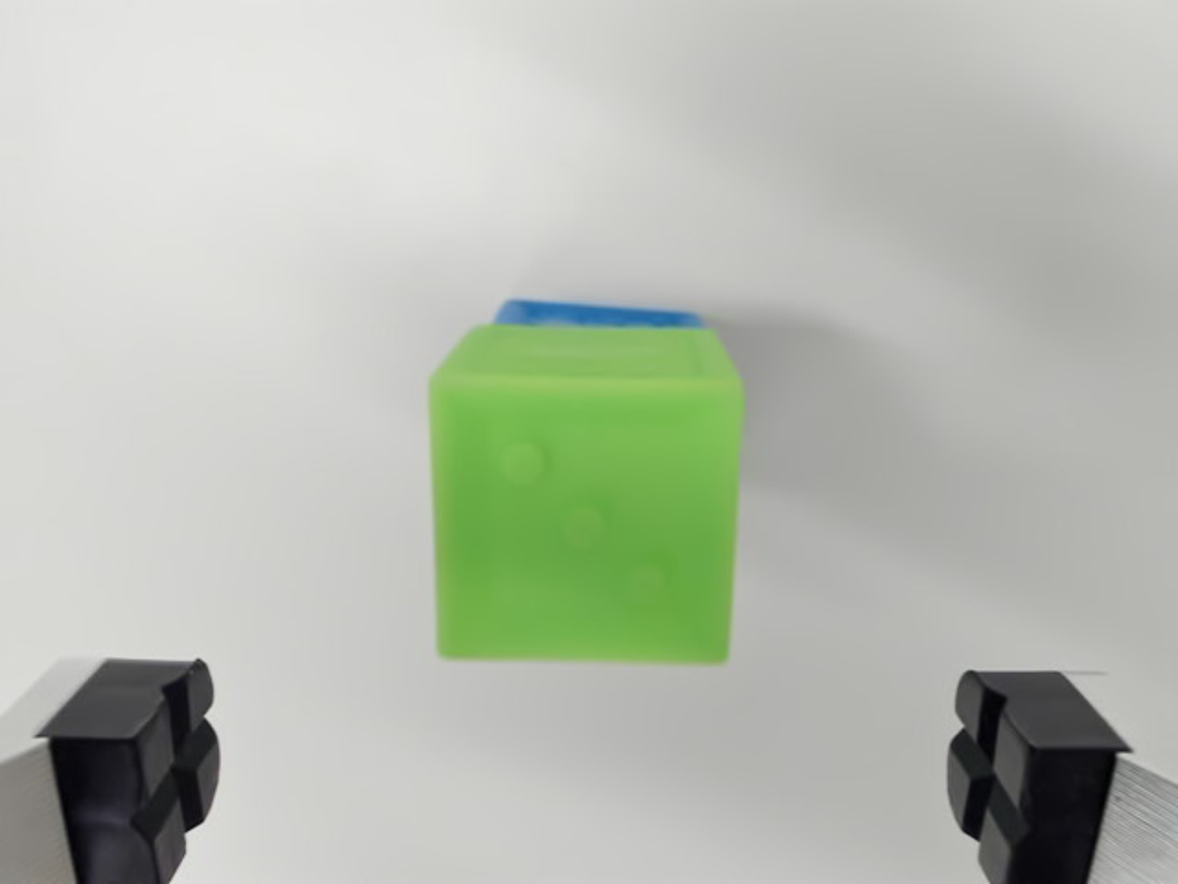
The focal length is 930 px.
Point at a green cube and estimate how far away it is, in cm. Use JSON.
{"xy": [586, 442], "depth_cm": 16.3}
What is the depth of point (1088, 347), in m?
0.261
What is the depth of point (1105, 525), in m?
0.276
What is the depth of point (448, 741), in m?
0.297
